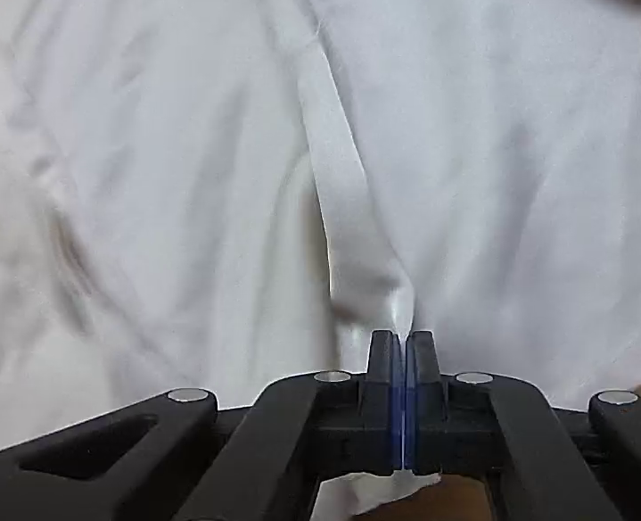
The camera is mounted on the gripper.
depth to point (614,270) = 17.3 centimeters
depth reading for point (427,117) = 18.9 centimeters
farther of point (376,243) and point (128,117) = point (128,117)
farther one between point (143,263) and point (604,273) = point (143,263)
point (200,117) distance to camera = 20.3 centimeters
